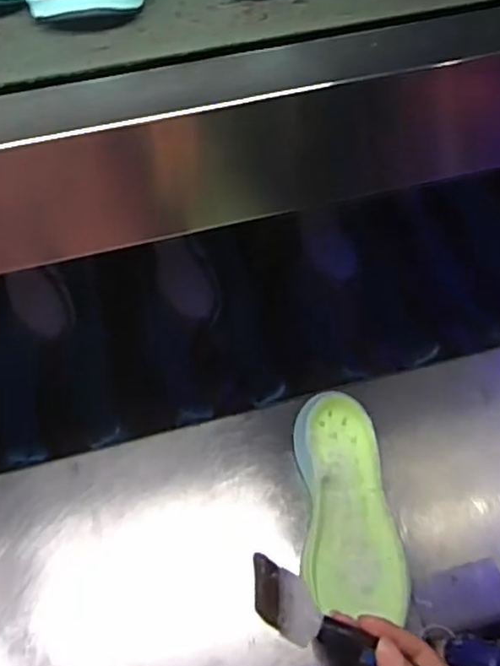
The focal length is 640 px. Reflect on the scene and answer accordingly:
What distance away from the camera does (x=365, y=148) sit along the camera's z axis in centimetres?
80.0

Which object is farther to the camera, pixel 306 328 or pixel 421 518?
pixel 306 328

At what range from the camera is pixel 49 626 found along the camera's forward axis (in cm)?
59.0

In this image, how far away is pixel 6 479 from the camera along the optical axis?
637 mm

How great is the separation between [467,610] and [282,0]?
53.0 centimetres

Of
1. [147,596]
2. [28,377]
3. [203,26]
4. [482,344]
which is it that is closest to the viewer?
[203,26]

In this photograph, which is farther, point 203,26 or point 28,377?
point 28,377

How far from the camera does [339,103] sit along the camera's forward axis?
0.76 metres

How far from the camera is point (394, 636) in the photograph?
411 mm

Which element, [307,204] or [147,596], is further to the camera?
[307,204]

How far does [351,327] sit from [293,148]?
0.767 feet

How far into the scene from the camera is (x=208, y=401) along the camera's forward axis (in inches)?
30.25

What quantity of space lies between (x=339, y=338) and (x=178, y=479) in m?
0.27

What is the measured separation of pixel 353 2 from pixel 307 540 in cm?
45.0

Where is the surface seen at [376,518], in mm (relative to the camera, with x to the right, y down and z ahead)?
(114, 168, 622)

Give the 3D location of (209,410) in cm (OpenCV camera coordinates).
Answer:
(-5.0, 8.9, 76.2)

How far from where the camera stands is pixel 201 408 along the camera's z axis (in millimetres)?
763

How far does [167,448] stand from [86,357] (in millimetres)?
182

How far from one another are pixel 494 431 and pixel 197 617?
0.35 m

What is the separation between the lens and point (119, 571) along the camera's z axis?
1.994 ft

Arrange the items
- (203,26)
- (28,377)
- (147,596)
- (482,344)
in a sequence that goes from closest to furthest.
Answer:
1. (203,26)
2. (147,596)
3. (28,377)
4. (482,344)

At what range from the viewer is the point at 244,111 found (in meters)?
0.74

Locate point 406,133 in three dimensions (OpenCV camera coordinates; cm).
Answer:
(19.8, -25.4, 80.3)
